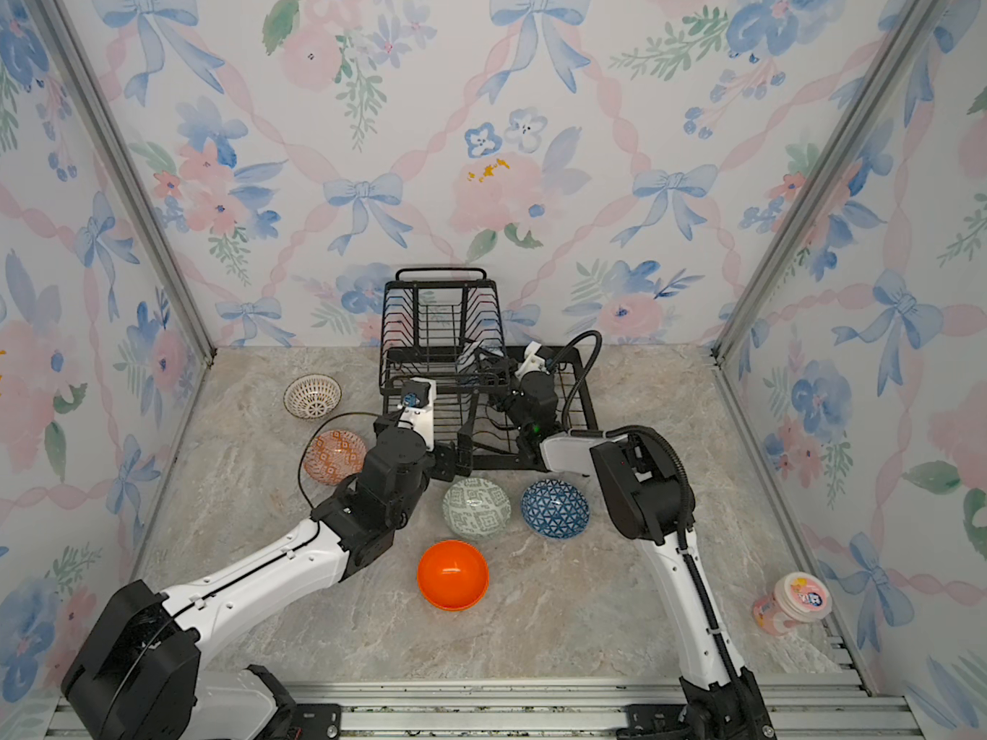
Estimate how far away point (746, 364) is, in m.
1.182
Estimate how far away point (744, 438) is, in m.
1.095
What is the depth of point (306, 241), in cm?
105.2
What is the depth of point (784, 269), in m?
1.046
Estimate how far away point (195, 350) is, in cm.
122.5
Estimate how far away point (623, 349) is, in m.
1.231
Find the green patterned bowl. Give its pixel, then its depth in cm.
(477, 508), 96.1 cm
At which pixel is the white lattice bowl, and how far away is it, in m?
(314, 396), 1.116 m
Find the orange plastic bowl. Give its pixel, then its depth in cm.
(453, 575), 87.3 cm
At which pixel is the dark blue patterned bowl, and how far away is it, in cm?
(556, 510), 96.3 cm
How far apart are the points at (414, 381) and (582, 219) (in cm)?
54.5
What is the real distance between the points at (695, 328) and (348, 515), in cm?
96.8
